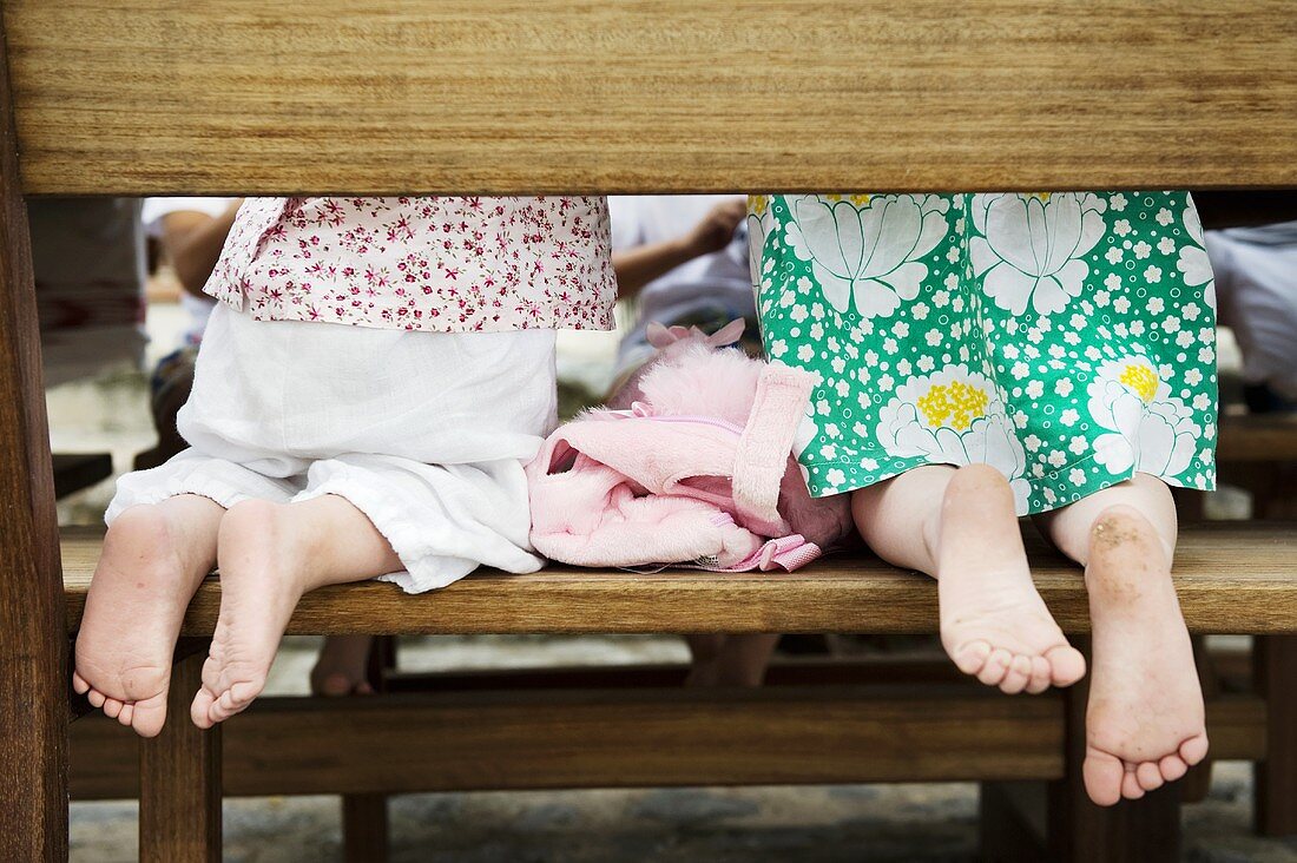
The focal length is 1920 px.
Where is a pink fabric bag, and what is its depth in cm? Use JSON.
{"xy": [685, 468], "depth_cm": 111.6}
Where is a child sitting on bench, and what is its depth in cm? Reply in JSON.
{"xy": [1013, 426], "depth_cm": 113.0}
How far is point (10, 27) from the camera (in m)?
0.981
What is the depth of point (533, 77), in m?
0.984
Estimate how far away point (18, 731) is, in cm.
100.9
